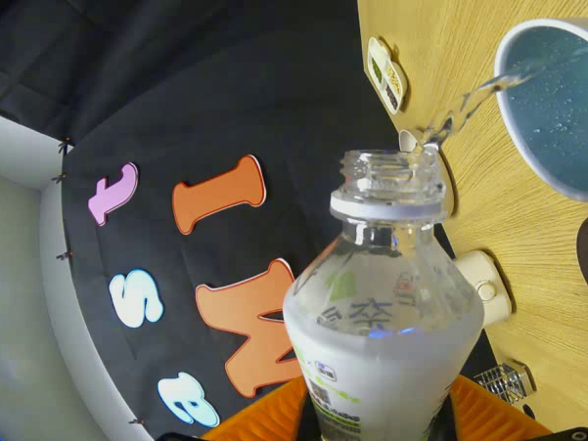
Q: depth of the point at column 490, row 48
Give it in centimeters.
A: About 24.4cm.
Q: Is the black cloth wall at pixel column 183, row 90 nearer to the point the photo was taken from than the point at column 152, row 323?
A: No.
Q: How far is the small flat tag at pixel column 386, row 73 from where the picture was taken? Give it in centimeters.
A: About 58.5cm.
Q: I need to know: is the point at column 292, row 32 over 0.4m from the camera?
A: Yes.
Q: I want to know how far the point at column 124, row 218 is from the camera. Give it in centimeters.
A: About 105.9cm.
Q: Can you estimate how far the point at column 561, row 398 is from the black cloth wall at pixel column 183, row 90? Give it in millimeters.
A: About 1435mm.
